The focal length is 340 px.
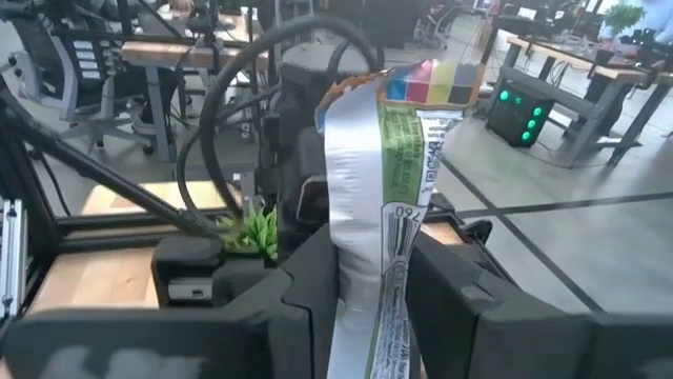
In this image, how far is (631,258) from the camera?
2148 millimetres

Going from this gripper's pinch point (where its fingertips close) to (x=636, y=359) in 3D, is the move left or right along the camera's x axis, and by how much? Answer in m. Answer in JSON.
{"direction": "right", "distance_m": 0.021}

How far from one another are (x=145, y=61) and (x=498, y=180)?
2.600 m

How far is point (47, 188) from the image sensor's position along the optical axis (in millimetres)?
501

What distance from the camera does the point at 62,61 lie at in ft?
4.951

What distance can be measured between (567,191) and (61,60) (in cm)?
346.1

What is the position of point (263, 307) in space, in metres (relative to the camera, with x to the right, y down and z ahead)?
(-0.012, 0.021, 0.059)

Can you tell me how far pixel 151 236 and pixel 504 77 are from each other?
3.938 metres

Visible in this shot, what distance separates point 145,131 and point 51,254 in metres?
1.663

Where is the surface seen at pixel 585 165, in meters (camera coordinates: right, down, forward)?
(2.417, -0.225, 3.251)

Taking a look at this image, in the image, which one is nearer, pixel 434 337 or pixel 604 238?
pixel 434 337

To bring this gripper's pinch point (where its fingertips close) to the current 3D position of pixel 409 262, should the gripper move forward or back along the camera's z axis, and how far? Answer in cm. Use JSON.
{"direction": "back", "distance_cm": 1.7}

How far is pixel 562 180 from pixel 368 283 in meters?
3.467

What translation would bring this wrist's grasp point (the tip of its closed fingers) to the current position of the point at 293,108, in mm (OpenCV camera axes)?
(-38, -72, 120)

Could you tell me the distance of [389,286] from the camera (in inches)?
3.46

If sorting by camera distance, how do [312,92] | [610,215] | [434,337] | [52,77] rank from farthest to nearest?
[610,215] → [52,77] → [312,92] → [434,337]

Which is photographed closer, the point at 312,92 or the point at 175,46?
the point at 312,92

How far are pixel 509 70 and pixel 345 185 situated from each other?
13.930ft

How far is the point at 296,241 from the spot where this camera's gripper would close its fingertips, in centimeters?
10.9

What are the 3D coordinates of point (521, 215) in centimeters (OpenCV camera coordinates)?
(132.2, 18.5, 240.2)

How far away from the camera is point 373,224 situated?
8.4 centimetres

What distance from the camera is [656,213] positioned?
104.58 inches

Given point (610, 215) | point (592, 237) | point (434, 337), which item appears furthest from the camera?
point (610, 215)

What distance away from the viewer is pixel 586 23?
313.5cm

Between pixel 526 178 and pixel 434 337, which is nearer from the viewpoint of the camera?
pixel 434 337

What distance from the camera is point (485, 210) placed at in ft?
7.876

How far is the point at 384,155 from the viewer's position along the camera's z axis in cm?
7.9
